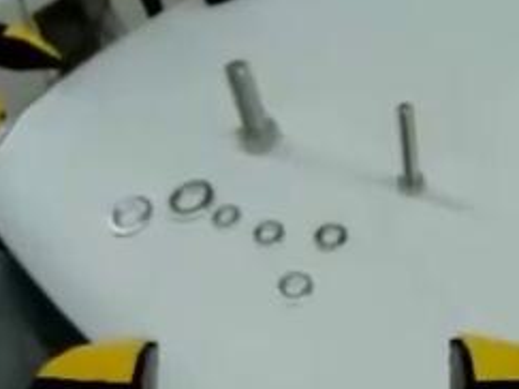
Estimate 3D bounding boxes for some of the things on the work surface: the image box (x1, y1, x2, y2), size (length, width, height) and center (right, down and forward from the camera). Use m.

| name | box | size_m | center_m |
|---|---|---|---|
| metal bolt | [397, 103, 425, 194] | [0.014, 0.006, 0.058] | [0.087, -0.024, 0.253] |

